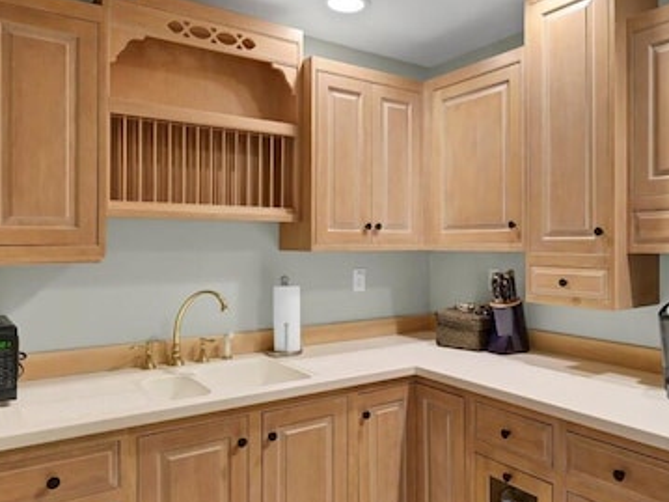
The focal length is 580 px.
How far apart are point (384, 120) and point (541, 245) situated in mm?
957

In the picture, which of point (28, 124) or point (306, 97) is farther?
point (306, 97)

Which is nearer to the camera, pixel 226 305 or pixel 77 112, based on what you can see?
pixel 77 112

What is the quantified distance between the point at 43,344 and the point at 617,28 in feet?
7.60

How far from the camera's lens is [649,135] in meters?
1.86

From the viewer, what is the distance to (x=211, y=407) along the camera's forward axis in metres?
1.86

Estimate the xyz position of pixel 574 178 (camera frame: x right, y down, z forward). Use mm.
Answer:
(887, -267, 2038)

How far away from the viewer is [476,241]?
2.53 meters

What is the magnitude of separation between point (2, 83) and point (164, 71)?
669mm

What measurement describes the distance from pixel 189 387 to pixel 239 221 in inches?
27.7

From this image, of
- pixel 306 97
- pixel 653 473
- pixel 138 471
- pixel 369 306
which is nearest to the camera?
pixel 653 473

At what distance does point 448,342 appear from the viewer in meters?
2.66

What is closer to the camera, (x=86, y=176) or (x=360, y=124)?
(x=86, y=176)

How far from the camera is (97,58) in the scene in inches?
78.9

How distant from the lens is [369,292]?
118 inches

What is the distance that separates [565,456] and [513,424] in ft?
0.69

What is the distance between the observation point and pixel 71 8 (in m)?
1.96

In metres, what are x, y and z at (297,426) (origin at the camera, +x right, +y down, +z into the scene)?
(-0.12, 0.62, 2.06)

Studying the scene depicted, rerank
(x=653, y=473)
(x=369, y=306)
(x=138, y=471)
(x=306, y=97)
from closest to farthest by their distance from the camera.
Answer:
(x=653, y=473)
(x=138, y=471)
(x=306, y=97)
(x=369, y=306)

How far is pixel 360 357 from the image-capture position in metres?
2.49

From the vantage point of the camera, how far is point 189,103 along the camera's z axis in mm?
2456

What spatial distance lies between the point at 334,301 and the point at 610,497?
158 cm

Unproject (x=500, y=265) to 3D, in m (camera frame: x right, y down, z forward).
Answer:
(0.82, 0.07, 2.76)
